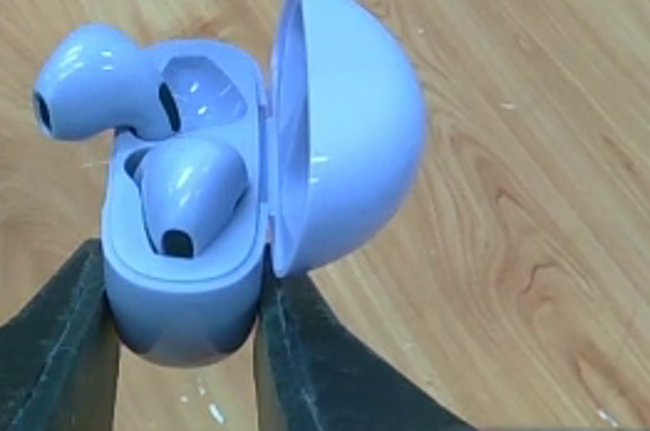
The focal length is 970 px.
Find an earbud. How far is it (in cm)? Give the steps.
Position in the image: (97, 85)
Edges: (35, 82), (164, 82)
Size in the image = 164 - 35 = 129 px
Real size ≈ 1.7 cm
Distance = focal length · real size / size in the image = 970 · 1.7 / 129 = 12.8 cm
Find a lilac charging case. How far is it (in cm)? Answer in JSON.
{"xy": [328, 137], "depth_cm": 11.0}
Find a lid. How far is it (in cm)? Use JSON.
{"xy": [346, 87], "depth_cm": 11.5}
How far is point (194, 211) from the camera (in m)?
0.116
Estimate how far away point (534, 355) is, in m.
0.390
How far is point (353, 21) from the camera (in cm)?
12.3
